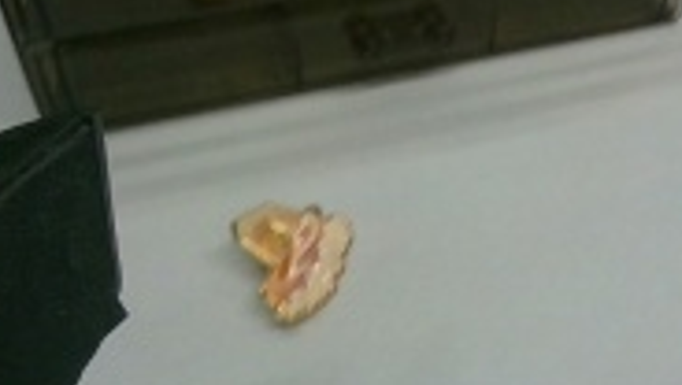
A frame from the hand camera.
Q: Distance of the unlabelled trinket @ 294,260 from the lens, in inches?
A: Approx. 8.6 inches
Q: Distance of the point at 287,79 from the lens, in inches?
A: Approx. 10.9 inches
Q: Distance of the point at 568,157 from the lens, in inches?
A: Approx. 9.9 inches
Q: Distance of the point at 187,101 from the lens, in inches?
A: Approx. 10.8 inches
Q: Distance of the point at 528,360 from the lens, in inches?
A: Approx. 7.8 inches
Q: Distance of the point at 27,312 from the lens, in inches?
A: Approx. 3.0 inches
